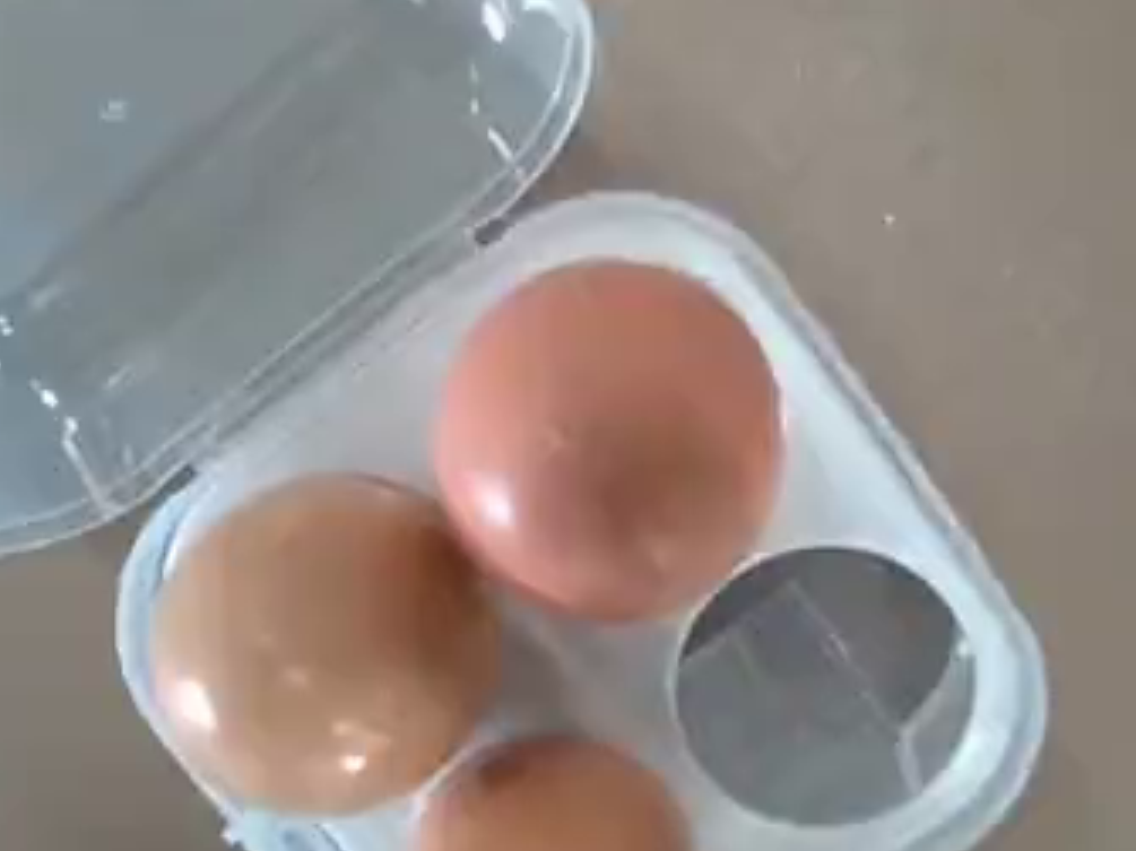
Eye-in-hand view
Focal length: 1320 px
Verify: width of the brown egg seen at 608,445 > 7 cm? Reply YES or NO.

NO

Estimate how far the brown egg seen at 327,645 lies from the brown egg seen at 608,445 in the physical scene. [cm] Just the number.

4.1

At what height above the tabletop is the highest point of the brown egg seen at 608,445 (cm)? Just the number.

6.1

